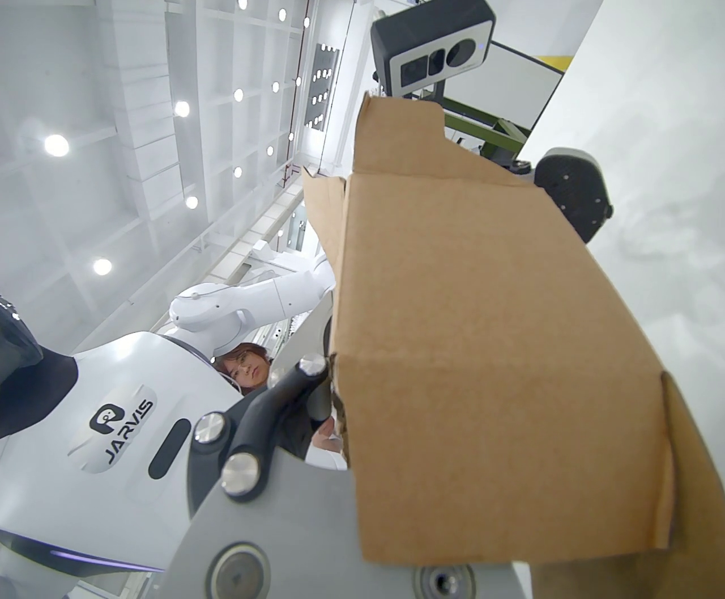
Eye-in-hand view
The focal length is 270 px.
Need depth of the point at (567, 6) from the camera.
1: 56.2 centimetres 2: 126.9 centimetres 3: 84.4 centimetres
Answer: 2
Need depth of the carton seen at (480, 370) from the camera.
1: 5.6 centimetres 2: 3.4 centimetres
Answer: 1
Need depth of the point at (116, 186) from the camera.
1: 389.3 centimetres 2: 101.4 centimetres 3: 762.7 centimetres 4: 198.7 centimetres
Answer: 1
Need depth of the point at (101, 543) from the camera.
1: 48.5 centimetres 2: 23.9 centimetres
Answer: 2
